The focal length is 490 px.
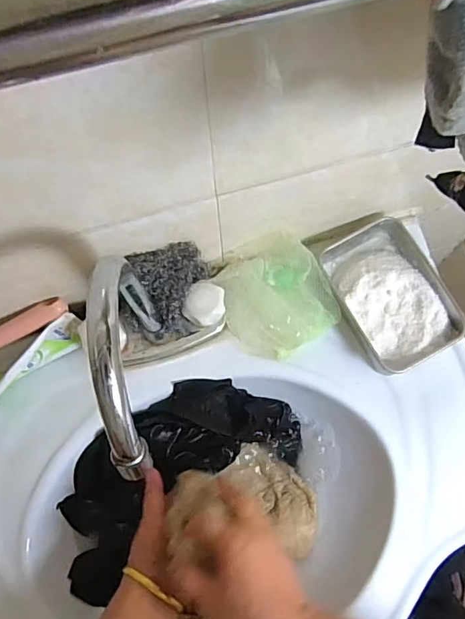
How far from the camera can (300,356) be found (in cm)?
50.8

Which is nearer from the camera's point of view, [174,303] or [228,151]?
[228,151]

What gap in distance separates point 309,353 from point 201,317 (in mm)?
122

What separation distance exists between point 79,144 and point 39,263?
14.4 cm

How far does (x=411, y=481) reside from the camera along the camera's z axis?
1.523ft

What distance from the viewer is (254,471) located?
0.540m

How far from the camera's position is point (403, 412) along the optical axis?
0.485m

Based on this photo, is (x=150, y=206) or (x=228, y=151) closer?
(x=228, y=151)

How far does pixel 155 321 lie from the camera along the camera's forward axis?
465 mm

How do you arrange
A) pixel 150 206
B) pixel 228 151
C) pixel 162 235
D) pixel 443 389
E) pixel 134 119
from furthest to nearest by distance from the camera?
pixel 443 389 → pixel 162 235 → pixel 150 206 → pixel 228 151 → pixel 134 119

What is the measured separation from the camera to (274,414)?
538 mm

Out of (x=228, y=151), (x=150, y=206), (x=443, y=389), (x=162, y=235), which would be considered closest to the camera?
(x=228, y=151)

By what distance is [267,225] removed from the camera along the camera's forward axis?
0.475m

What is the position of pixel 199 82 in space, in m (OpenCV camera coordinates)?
(-0.017, -0.122, 0.289)

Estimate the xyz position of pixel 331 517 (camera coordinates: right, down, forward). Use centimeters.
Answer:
(11.1, 23.4, 52.0)

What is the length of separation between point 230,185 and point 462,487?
0.366 metres

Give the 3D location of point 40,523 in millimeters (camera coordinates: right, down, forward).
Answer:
(-191, 213, 476)

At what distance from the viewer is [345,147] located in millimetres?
391

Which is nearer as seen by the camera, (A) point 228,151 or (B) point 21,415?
(A) point 228,151

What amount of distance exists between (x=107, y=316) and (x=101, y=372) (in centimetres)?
3.3

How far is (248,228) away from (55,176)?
19.3 cm

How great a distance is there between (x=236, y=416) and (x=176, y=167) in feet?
0.866

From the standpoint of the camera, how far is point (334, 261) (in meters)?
0.534
